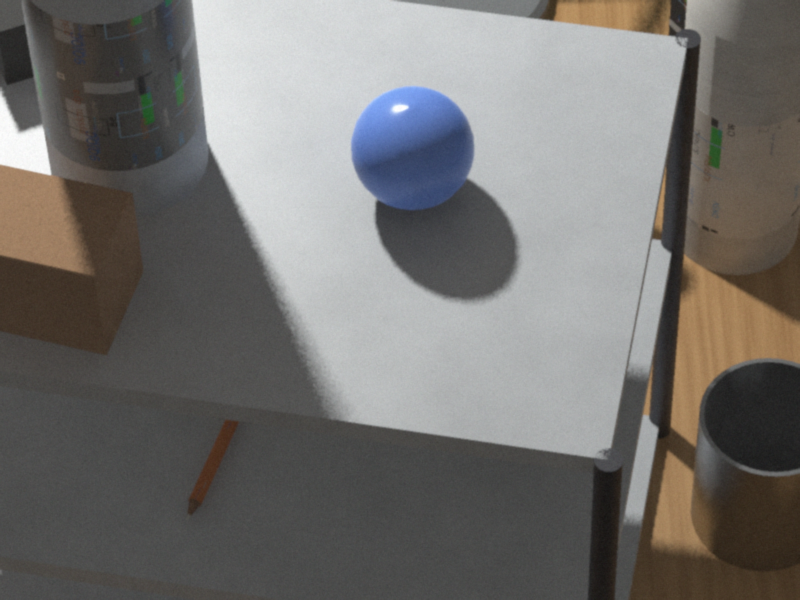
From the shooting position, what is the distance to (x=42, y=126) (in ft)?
5.770

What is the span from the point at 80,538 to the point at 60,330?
0.198 m

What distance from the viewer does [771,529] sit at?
198.2 centimetres

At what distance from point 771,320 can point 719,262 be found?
2.16 inches

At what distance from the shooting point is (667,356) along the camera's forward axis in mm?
2014

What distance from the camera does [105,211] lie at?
5.355 feet

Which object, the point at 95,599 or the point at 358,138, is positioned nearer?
the point at 358,138

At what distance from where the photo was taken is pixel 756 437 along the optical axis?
6.738 feet

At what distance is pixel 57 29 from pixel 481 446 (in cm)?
30.4

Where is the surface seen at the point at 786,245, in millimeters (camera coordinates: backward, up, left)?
(-2167, 37, -265)

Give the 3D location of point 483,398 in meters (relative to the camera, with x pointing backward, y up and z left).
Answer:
(-1.637, -0.051, -0.043)

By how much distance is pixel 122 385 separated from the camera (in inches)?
64.86

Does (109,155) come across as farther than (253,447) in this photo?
No

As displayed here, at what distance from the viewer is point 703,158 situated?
6.851 ft

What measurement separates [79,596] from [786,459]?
1.537ft

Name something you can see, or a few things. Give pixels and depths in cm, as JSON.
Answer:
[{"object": "pen", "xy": [211, 466], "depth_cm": 182.9}]

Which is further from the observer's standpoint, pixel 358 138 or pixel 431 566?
pixel 431 566

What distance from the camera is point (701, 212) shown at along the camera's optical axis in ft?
6.990
